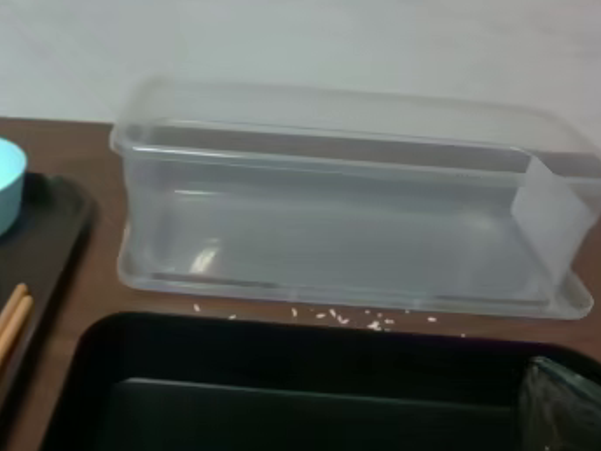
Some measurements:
Q: How big is the depth gap between the surface at column 161, row 42 and the surface at column 49, row 284, in mm? Format: JSON
A: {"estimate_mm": 206}
Q: What distance separates the surface at column 9, row 25 from the camera, in mm? Format: JSON
A: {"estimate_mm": 530}
Q: does the camera sit more than 300 millimetres from the surface at column 582, row 16
Format: JSON
A: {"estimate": true}
